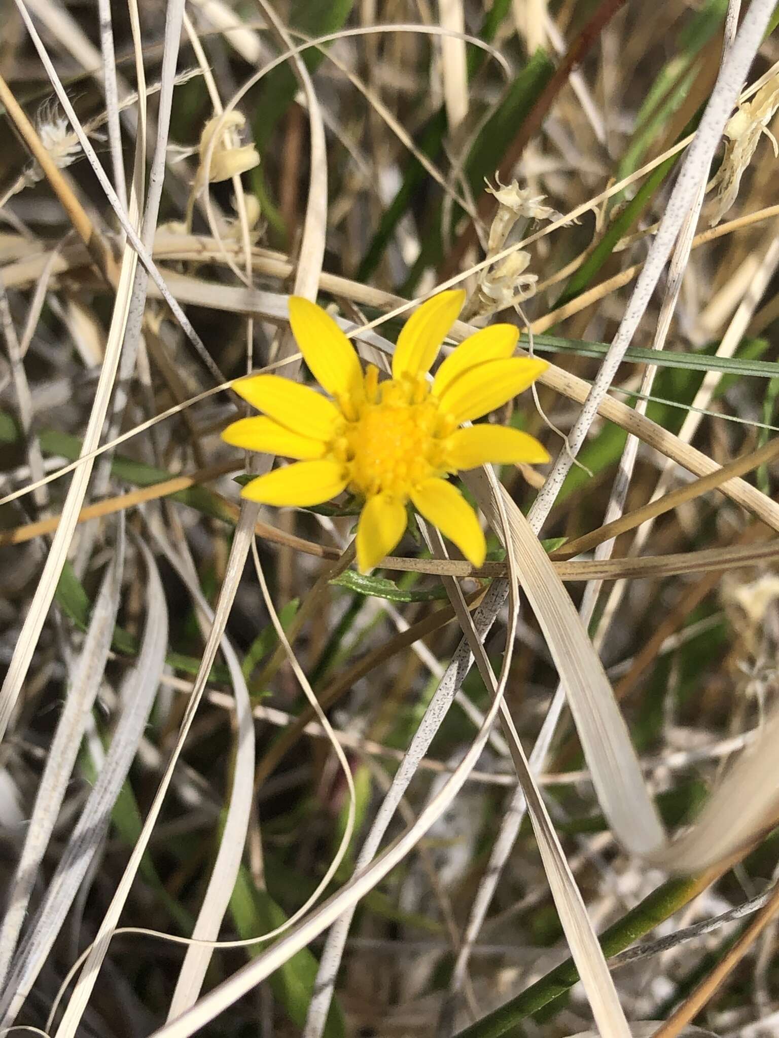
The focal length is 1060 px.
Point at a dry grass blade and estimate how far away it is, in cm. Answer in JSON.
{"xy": [228, 827], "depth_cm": 9.2}
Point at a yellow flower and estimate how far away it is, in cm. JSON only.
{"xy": [387, 424], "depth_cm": 8.2}
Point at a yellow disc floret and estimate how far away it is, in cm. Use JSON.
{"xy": [392, 439], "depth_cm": 8.1}
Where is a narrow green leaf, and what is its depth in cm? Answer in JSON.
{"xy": [385, 588], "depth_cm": 8.8}
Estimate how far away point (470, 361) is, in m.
0.082
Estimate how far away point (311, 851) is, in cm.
13.6
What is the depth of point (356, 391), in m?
0.087
